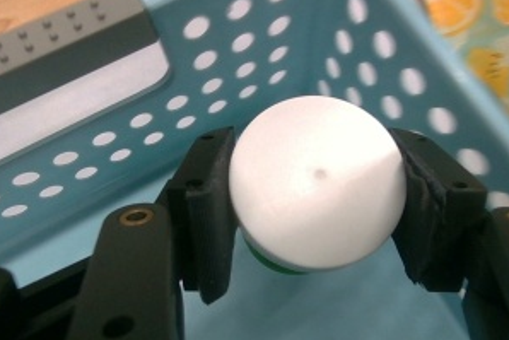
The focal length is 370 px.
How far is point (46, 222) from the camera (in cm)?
15.9
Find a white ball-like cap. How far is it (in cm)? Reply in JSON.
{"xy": [318, 178], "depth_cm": 7.4}
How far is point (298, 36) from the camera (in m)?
0.144
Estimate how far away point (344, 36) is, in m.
0.133
